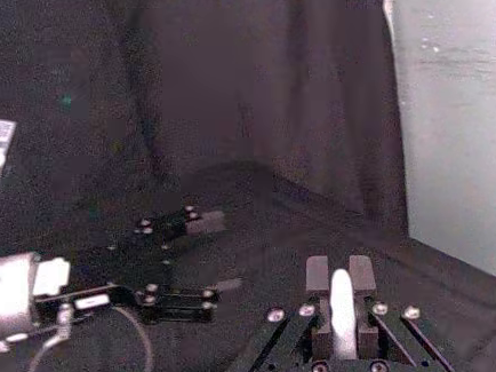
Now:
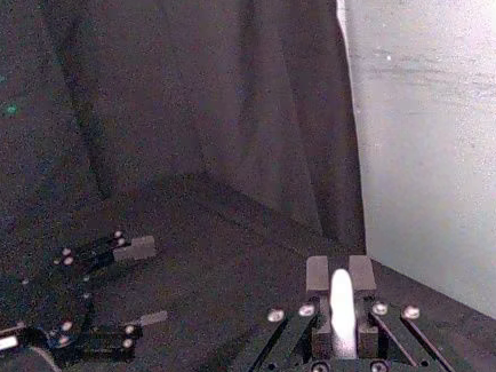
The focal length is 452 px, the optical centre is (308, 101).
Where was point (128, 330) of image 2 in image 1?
[206, 294]
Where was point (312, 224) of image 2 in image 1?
[356, 213]
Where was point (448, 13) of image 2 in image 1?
out of view
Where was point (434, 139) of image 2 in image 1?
[482, 129]
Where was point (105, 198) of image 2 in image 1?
[162, 182]
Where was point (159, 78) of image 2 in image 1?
[211, 68]
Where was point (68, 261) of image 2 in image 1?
[147, 231]
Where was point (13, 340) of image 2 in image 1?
[104, 298]
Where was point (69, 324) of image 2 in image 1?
[154, 286]
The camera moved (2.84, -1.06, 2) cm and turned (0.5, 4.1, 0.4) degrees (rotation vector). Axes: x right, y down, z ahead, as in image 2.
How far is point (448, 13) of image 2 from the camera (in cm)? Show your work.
Same point in image 1: out of view, so can't triangulate
Depth by eye ≈ 72.0 cm
